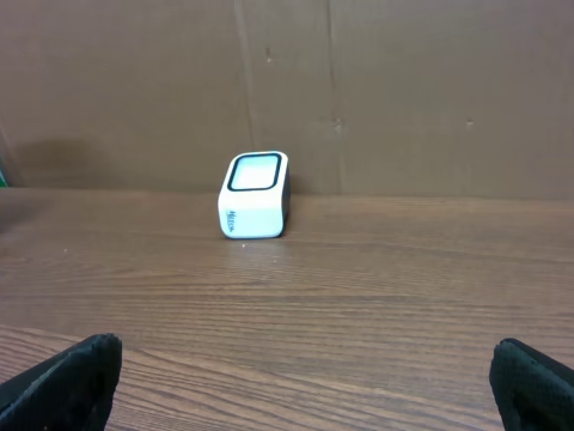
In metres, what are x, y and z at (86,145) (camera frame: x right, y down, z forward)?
(-0.415, -0.145, 0.824)

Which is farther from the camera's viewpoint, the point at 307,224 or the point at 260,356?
the point at 307,224

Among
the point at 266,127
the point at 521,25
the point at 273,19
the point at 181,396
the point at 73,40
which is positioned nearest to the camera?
the point at 181,396

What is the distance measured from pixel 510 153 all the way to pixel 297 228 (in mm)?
322

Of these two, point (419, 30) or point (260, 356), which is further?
point (419, 30)

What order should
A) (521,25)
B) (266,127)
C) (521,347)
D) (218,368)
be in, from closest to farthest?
(521,347), (218,368), (521,25), (266,127)

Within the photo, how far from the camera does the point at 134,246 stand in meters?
0.57

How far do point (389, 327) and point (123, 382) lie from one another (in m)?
0.24

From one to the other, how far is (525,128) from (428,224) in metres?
0.19

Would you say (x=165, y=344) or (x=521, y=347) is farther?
(x=165, y=344)

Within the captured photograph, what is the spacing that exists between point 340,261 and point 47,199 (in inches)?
25.99

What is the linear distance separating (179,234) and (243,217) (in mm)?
118

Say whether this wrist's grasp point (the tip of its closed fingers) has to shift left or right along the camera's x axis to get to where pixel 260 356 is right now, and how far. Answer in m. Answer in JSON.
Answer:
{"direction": "left", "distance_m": 0.028}

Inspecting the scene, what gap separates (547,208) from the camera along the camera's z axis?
0.52 metres

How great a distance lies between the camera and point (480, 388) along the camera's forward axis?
11.18 inches

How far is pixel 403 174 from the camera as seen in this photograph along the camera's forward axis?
601 mm

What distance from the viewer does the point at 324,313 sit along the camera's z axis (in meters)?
0.39

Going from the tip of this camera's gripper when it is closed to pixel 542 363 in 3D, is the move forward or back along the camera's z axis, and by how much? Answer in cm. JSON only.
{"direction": "back", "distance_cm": 2.1}

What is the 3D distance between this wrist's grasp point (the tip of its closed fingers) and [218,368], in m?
0.27

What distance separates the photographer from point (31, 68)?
2.598 ft

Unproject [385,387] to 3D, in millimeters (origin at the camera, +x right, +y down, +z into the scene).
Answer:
(77, 133, 297)

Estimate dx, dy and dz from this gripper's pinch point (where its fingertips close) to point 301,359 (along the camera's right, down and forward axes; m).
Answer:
(0.008, 0.090, 0.241)

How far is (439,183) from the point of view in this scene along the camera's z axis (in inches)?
23.14

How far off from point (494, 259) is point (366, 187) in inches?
9.78

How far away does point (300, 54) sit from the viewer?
1.894 feet

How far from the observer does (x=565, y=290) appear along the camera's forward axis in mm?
366

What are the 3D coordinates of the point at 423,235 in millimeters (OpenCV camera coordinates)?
(179, 26, 496)
